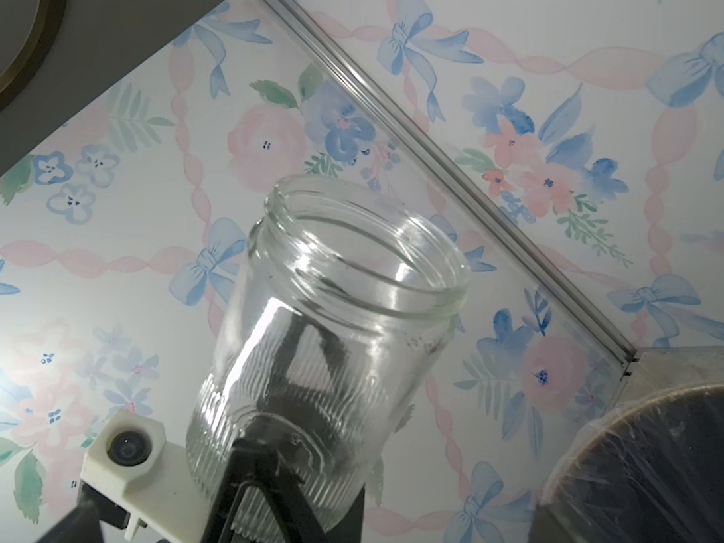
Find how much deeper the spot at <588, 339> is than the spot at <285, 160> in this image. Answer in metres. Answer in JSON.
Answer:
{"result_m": 0.133}
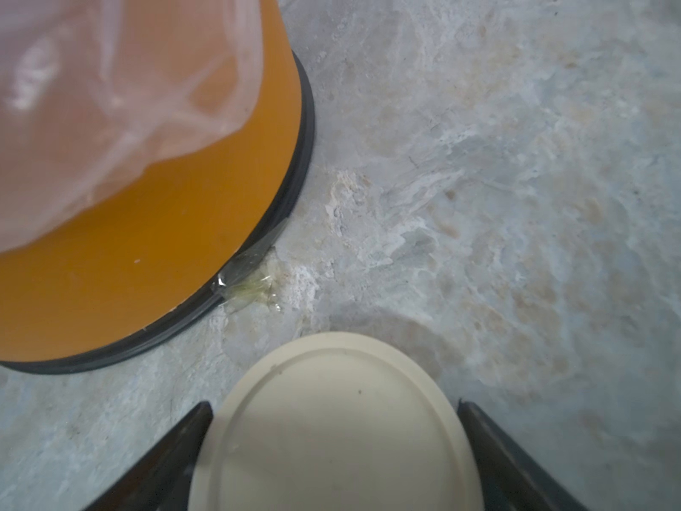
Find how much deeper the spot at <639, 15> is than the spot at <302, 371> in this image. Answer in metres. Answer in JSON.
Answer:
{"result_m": 0.059}
